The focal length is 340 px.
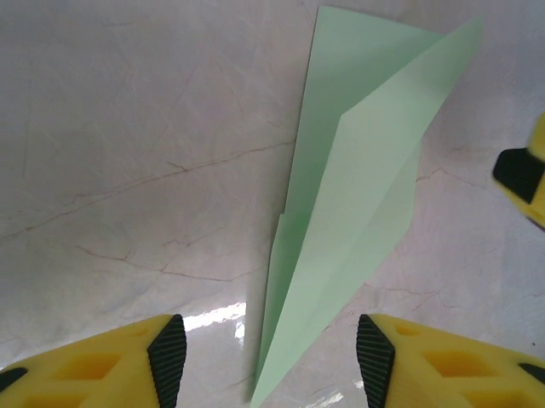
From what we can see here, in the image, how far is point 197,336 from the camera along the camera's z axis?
0.456 feet

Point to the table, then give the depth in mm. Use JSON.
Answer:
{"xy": [128, 127], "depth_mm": 117}

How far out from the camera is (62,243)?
4.33 inches

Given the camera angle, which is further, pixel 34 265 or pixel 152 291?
pixel 152 291

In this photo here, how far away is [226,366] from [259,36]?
0.471 ft

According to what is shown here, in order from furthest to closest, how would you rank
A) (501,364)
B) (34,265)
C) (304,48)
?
(304,48) → (34,265) → (501,364)

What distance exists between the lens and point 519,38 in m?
0.254

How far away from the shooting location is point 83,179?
4.37 inches

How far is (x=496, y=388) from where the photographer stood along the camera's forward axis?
57 mm

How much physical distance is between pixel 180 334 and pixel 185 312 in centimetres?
4.3

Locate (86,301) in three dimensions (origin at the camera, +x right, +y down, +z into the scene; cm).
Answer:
(-6.3, 3.4, 11.5)

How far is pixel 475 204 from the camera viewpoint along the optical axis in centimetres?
24.5

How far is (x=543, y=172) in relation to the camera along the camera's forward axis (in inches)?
5.98

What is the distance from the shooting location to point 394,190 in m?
0.195

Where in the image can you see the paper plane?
[358, 195]

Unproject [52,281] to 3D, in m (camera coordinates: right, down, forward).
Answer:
(-0.071, 0.025, 0.109)

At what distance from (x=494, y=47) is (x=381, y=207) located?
15.8cm

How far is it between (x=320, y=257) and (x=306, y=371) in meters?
0.062

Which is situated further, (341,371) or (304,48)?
(341,371)
